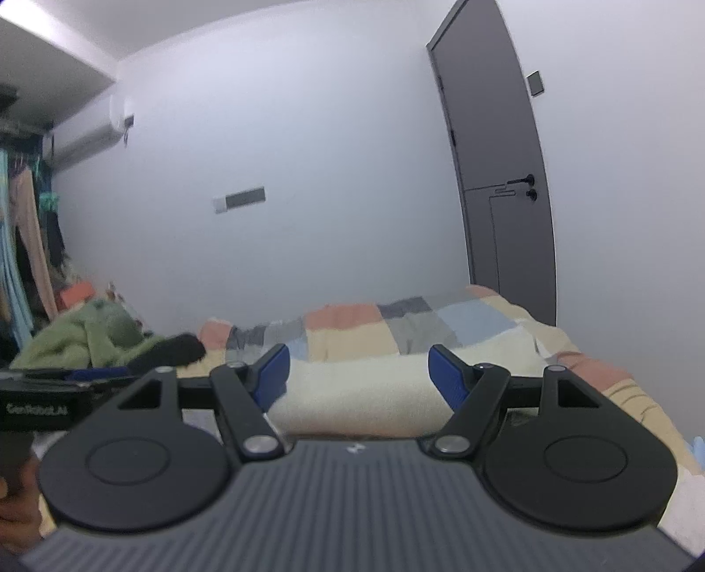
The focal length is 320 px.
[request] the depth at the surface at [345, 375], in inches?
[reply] 20.5 inches
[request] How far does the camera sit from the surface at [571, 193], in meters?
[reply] 0.929 meters
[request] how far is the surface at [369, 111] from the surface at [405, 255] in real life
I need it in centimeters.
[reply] 95.4 centimeters
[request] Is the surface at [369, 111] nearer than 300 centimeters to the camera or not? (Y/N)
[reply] Y
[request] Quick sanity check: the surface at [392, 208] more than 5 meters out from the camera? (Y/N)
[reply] N
